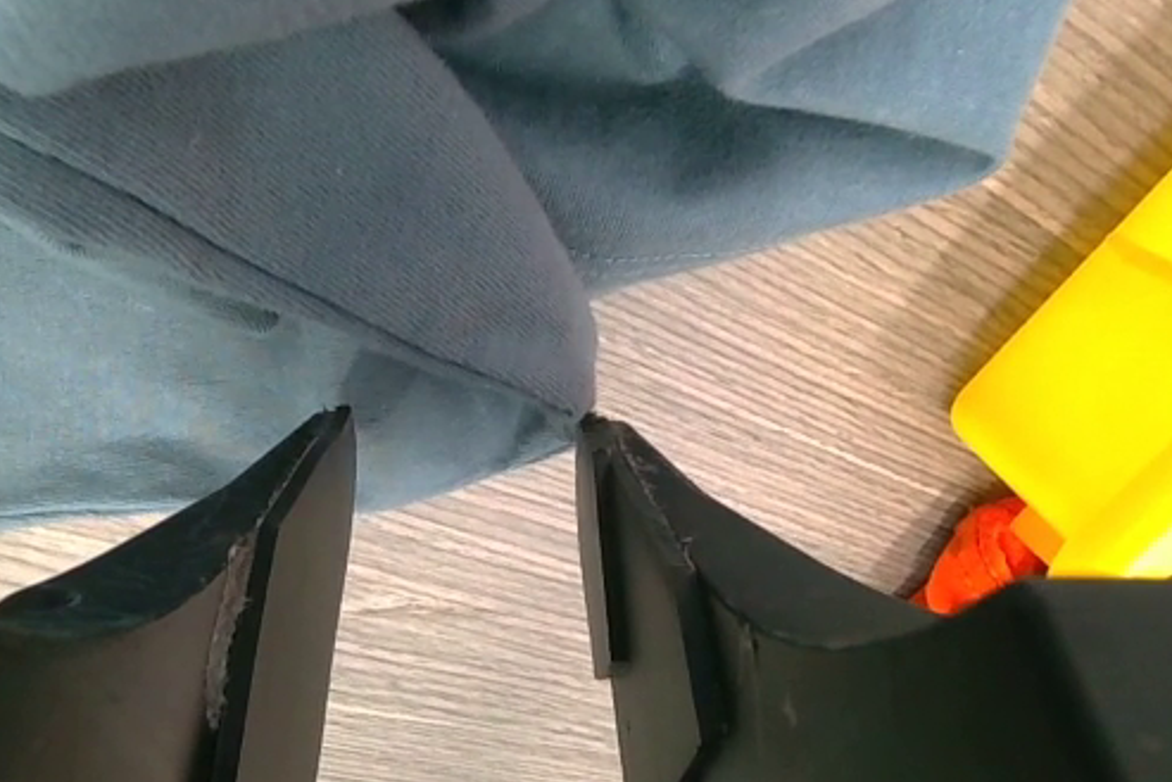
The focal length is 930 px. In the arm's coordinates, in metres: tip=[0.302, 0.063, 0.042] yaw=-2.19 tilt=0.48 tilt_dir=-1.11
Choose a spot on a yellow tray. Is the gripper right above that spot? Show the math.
Yellow tray: pixel (1109, 410)
Spot straight below the gripper: (450, 394)
Offset right in the picture ≈ 0.123 m
Offset up in the picture ≈ -0.008 m
Picture right, in the arm's axes = (cos(yaw), sin(yaw)) = (cos(-2.19), sin(-2.19)) = (-0.580, -0.814)
Picture up, in the arm's axes = (-sin(yaw), cos(yaw)) = (0.814, -0.580)
Move = offset right · picture right + offset up · picture up = 0.123 · (-0.580, -0.814) + (-0.008) · (0.814, -0.580) = (-0.078, -0.095) m
Goal = tip + move = (0.302, 0.063) + (-0.078, -0.095) = (0.224, -0.032) m
Length of the move = √((-0.078)² + (-0.095)²) = 0.123 m
Lined up (within 0.02 m)? 0.123 ≥ 0.02, so no
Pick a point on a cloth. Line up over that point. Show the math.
Cloth: pixel (184, 103)
Spot straight below the gripper: (450, 394)
Offset right in the picture ≈ -0.034 m
Offset up in the picture ≈ 0.062 m
Picture right, in the arm's axes = (cos(yaw), sin(yaw)) = (cos(-2.19), sin(-2.19)) = (-0.580, -0.814)
Picture up, in the arm's axes = (-sin(yaw), cos(yaw)) = (0.814, -0.580)
Move = offset right · picture right + offset up · picture up = -0.034 · (-0.580, -0.814) + 0.062 · (0.814, -0.580) = (0.070, -0.008) m
Goal = tip + move = (0.302, 0.063) + (0.070, -0.008) = (0.372, 0.055) m
Length of the move = √(0.070² + (-0.008)²) = 0.070 m
Lined up before moving (within 0.02 m)? 0.070 ≥ 0.02, so no
